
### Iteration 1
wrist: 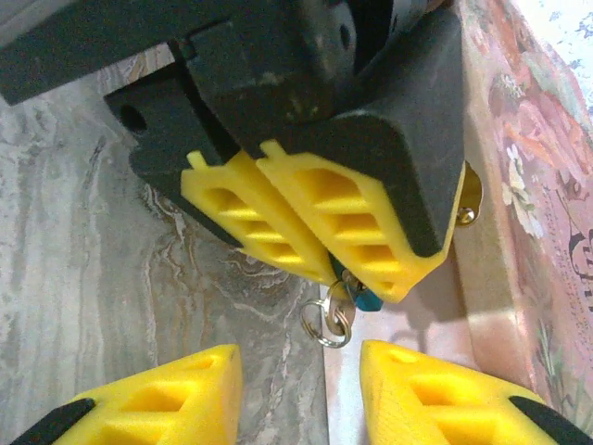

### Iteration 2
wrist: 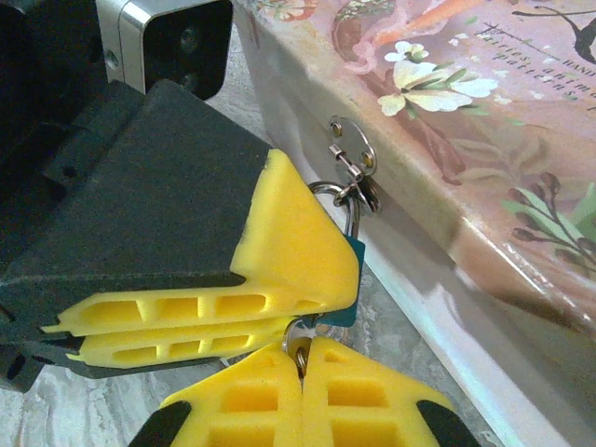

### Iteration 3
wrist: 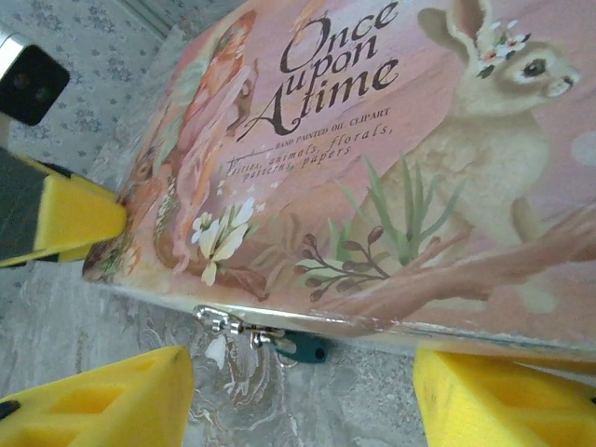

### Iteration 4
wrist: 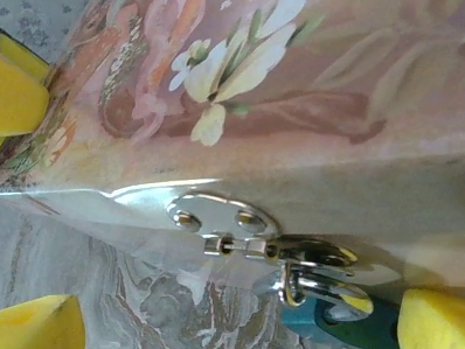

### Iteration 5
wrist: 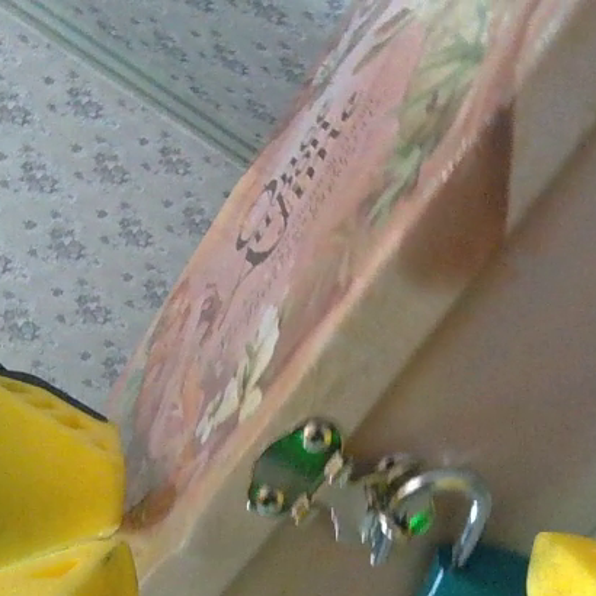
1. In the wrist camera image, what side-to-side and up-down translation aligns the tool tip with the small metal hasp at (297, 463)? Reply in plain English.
The offset is 0.6 centimetres left and 1.1 centimetres up.
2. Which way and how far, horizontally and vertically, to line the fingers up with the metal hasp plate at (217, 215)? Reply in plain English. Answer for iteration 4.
You'd go 0.4 centimetres left and 3.0 centimetres up.
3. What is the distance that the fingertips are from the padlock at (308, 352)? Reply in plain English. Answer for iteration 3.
7.4 centimetres in a straight line.
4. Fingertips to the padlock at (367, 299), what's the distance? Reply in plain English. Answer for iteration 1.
Looks like 2.5 centimetres.
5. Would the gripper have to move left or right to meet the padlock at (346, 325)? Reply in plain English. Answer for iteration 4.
My answer: right.
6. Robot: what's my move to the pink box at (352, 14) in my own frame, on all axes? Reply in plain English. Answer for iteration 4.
It needs 1.5 centimetres right, 6.1 centimetres up and 0.6 centimetres back.
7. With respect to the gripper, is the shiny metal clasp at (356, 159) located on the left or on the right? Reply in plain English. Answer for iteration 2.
The answer is right.
